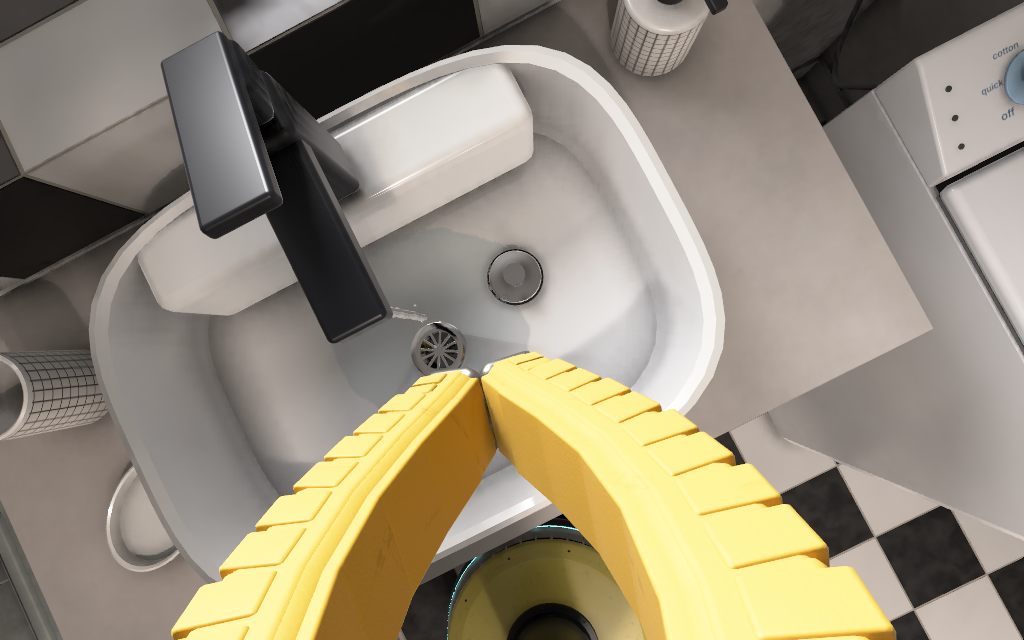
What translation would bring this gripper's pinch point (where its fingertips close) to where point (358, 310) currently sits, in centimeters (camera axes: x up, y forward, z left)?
(3.2, 13.4, 7.9)

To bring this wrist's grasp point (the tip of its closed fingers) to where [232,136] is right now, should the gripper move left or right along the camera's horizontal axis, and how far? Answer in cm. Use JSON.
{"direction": "left", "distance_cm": 11.7}

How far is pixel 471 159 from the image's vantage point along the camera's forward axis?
1.395 feet

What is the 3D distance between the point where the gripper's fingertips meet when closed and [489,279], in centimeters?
34.9

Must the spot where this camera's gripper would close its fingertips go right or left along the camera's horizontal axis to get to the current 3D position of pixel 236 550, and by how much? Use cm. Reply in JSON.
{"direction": "left", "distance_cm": 4.1}

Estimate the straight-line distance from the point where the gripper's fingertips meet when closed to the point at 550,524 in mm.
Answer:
1131

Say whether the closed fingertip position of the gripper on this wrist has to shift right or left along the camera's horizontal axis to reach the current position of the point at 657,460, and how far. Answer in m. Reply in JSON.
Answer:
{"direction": "right", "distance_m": 0.033}

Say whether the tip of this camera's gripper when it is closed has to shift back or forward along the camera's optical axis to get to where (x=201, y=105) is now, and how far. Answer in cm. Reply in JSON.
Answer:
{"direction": "forward", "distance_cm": 8.2}

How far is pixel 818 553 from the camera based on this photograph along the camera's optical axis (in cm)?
6.8

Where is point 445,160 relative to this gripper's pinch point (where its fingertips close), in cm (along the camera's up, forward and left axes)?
(15.0, 24.7, 4.4)

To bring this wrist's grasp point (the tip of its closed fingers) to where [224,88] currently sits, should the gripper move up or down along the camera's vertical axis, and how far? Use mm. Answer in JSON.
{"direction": "up", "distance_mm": 135}

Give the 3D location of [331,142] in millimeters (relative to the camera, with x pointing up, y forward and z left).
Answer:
(126, 378, 128)

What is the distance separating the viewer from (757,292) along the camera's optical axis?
0.528 m

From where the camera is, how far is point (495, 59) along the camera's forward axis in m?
0.409

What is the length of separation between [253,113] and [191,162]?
1.42 inches

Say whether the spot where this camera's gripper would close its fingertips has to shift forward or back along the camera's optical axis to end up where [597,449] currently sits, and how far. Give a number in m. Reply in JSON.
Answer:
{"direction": "back", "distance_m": 0.062}

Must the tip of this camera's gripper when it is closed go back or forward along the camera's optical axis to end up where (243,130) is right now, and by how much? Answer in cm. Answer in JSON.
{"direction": "forward", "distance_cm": 7.1}

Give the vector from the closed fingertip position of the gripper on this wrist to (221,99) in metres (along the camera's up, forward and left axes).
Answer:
(0.129, 0.081, 0.127)

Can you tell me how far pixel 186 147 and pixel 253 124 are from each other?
0.105 ft

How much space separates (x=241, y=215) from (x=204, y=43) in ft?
0.351
